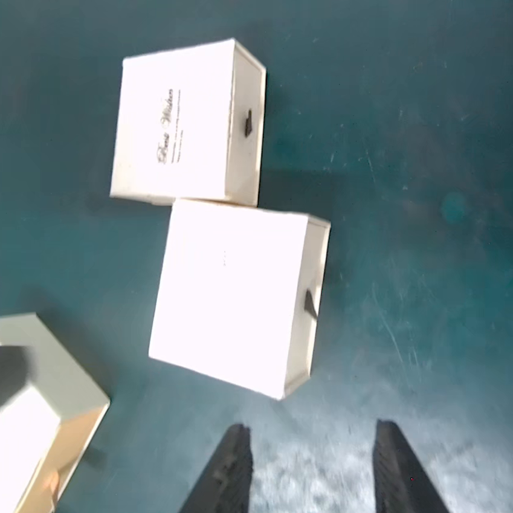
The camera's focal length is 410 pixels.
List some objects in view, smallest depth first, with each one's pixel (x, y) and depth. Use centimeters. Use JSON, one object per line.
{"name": "white jewelry box", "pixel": [238, 301], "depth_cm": 20.1}
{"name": "white jewelry box", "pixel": [190, 120], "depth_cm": 22.3}

